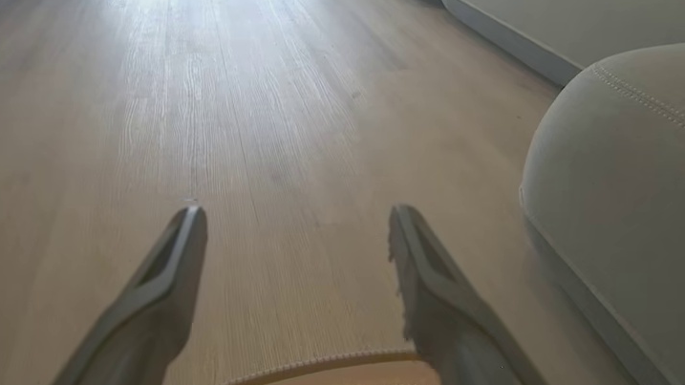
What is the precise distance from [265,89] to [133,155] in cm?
39.5

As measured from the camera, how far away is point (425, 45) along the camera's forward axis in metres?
1.47

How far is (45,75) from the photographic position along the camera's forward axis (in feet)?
4.26

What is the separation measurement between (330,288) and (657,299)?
0.41 meters

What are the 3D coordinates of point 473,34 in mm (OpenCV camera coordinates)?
(430, -521, 1553)

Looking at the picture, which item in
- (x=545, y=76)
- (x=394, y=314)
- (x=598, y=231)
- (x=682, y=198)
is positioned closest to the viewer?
(x=682, y=198)

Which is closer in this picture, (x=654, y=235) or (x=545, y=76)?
(x=654, y=235)

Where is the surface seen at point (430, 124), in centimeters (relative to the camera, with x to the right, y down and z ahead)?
(20.2, -15.9, 110.5)

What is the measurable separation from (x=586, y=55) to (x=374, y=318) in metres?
0.80

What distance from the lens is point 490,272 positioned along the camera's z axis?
2.486ft

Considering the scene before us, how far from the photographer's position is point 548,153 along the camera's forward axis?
63.8 centimetres

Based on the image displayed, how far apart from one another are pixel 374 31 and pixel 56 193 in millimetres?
1104

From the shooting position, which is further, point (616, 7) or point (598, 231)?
point (616, 7)

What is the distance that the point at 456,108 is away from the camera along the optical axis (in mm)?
1166

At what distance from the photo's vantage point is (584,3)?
41.45 inches

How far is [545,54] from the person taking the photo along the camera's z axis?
1201 mm

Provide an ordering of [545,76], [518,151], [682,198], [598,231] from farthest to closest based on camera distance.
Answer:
[545,76], [518,151], [598,231], [682,198]

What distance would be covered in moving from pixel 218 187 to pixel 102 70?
72.9 cm

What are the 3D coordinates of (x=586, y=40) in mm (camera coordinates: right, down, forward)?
(548, -343, 1068)

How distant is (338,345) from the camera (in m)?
0.65

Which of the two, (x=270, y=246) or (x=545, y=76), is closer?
(x=270, y=246)

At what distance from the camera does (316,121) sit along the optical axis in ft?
3.62

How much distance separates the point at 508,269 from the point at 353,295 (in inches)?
9.92
